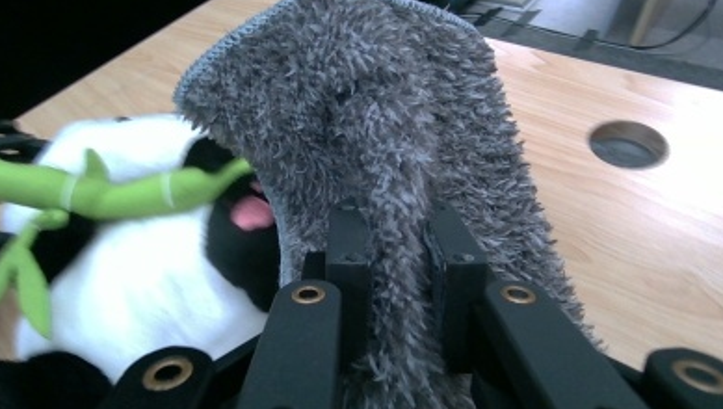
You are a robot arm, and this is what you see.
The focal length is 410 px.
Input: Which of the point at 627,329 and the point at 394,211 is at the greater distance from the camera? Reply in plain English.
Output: Between the point at 627,329 and the point at 394,211, the more distant from the lens is the point at 627,329.
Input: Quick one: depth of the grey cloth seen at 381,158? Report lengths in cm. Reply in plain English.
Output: The picture puts the grey cloth seen at 381,158 at a depth of 9.2 centimeters.
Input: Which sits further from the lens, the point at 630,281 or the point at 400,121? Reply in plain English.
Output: Comparing the point at 630,281 and the point at 400,121, the more distant object is the point at 630,281.
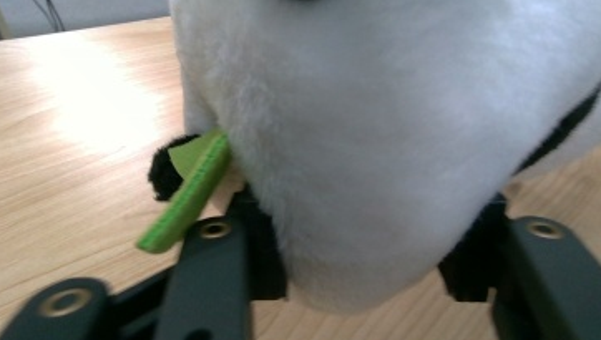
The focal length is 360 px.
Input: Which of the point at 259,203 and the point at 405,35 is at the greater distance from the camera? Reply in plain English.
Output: Between the point at 259,203 and the point at 405,35, the more distant from the lens is the point at 259,203.
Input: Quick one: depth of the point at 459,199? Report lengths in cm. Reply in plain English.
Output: The picture puts the point at 459,199 at a depth of 6.6 centimeters.
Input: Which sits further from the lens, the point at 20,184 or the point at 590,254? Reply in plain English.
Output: Comparing the point at 20,184 and the point at 590,254, the more distant object is the point at 20,184.
